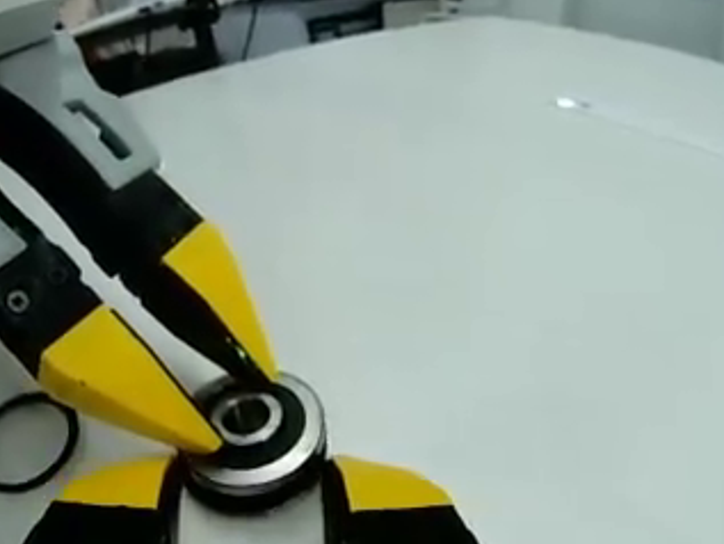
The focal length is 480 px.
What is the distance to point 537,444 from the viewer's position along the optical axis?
13.7cm

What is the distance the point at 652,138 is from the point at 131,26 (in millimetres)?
659

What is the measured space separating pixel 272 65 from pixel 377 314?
53.2cm

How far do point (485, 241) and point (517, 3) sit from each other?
2.16 meters

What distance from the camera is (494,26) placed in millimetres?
863

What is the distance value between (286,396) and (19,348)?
0.234ft

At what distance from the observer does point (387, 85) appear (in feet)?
1.57

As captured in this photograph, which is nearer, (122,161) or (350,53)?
(122,161)

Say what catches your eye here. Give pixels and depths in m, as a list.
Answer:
- held wheel (252, 430): 0.121 m

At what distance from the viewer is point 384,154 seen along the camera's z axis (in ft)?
1.06

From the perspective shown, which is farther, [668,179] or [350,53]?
[350,53]

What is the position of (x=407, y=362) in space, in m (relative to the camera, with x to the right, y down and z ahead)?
(0.017, 0.032, 0.169)

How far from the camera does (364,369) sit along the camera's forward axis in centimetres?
16.6

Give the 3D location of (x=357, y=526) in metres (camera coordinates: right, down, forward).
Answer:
(0.001, 0.049, 0.085)

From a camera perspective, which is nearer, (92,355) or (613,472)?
(92,355)

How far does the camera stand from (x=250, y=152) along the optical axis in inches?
13.26

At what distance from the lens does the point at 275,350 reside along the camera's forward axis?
17.3 cm

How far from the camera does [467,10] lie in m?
2.12
